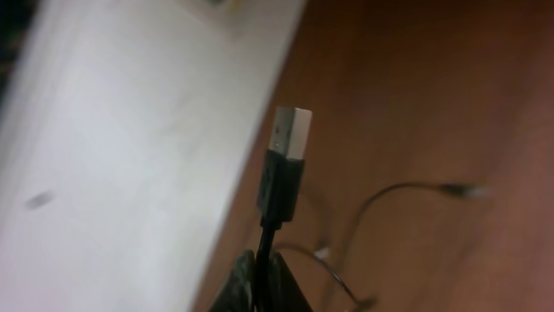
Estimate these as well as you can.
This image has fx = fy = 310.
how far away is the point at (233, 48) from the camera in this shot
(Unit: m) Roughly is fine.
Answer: 0.56 m
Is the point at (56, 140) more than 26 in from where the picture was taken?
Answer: No
